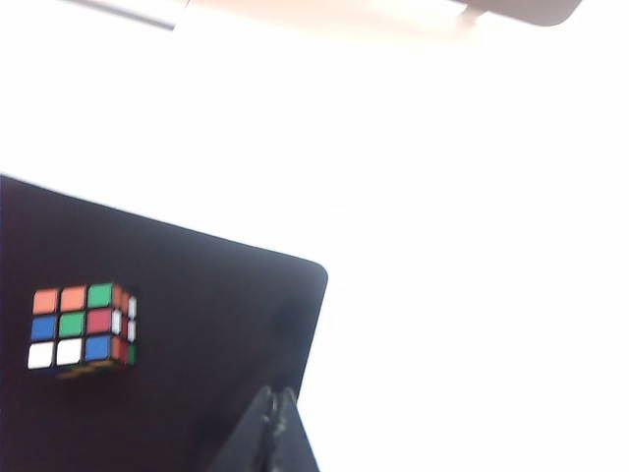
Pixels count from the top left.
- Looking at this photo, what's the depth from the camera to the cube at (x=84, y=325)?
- 12.8 in or so.
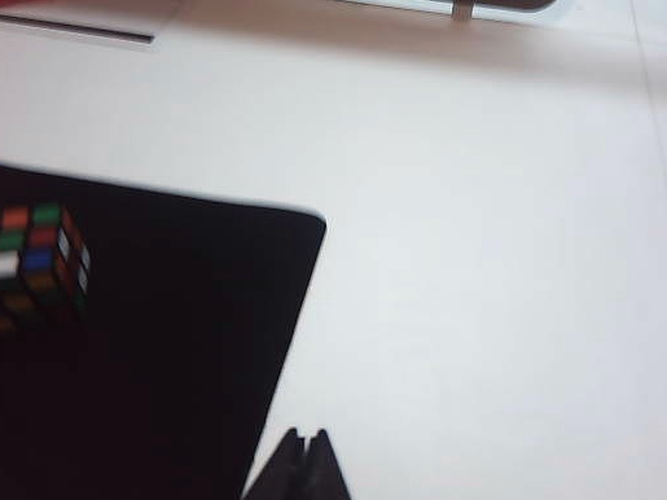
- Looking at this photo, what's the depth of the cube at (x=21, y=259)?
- 14.5 in or so.
